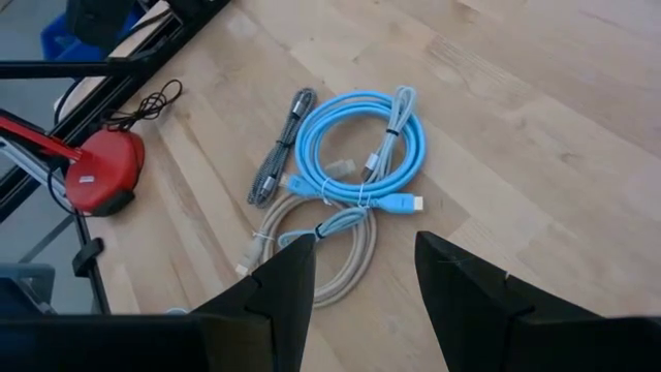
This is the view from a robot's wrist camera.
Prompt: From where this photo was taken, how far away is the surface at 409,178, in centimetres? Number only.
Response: 33.5

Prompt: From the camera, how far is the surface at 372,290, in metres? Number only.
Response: 0.327

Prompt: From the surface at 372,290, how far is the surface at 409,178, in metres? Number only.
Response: 0.117

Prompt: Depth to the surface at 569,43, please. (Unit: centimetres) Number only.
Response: 33.8

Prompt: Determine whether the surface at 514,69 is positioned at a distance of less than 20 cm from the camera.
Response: Nope

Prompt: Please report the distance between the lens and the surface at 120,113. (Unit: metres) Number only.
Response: 0.600

